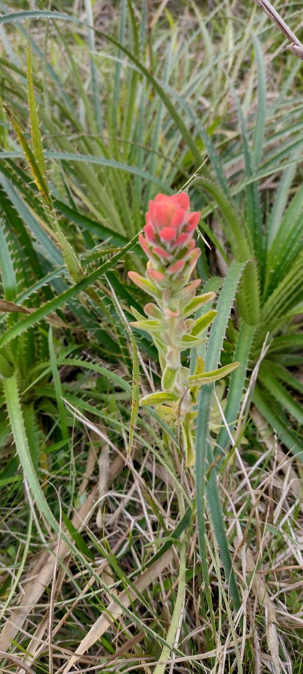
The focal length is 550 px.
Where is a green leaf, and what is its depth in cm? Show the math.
Pixel: (204, 442)
Endpoints: (209, 609), (231, 264)
Apparent span = sqrt((231 - 209)**2 + (609 - 264)**2) = 346 px
Real span ~ 22.0 cm
Depth = focal length * real span / apparent span = 550 * 22.0 / 346 = 35.0 cm
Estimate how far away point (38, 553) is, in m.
0.44
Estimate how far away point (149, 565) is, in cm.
40.3
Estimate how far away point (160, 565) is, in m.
0.41
